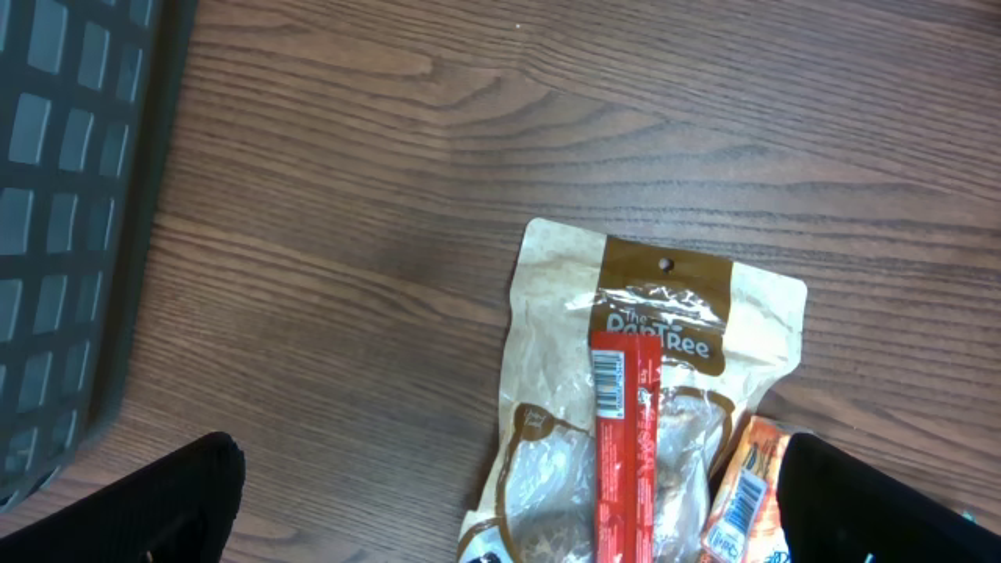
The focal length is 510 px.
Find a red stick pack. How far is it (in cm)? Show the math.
Position in the image: (623, 352)
Opposite edges: (596, 448), (656, 448)
Size in pixels = 656 - 596 = 60 px
Real size ≈ 2.8 cm
Distance = focal length × real size / size in pixels = 510 × 2.8 / 60 = 23.8 cm
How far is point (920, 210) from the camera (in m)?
0.268
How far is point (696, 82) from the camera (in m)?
0.269
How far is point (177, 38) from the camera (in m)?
0.272
